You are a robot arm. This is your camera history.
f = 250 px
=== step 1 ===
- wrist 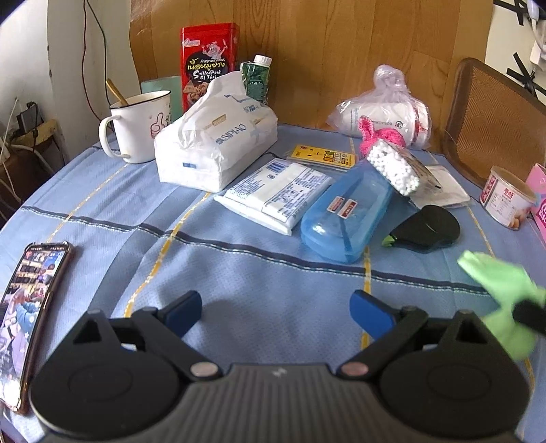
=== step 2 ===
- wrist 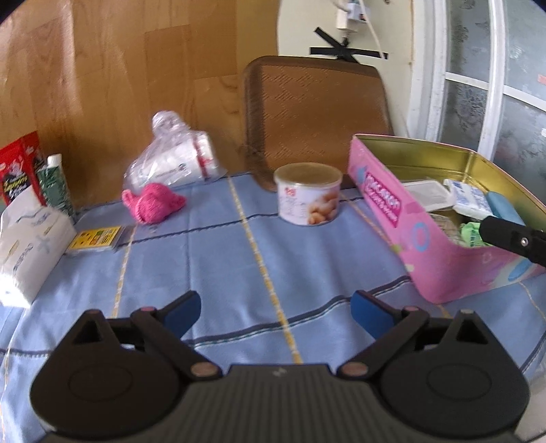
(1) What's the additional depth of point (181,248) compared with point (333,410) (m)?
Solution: About 0.236 metres
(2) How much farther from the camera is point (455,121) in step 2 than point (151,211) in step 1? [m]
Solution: 0.305 metres
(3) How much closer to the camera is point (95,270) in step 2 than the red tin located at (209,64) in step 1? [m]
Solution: 0.071 metres
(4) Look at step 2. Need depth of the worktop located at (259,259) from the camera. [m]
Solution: About 0.262 metres
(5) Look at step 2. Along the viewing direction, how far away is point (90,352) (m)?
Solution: About 0.051 metres
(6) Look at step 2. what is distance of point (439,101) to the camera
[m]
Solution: About 0.540 metres
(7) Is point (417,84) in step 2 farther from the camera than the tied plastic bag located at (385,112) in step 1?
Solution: Yes
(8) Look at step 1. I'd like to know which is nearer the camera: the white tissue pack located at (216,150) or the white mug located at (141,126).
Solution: The white tissue pack
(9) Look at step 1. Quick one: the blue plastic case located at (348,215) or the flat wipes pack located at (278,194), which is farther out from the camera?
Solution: The flat wipes pack
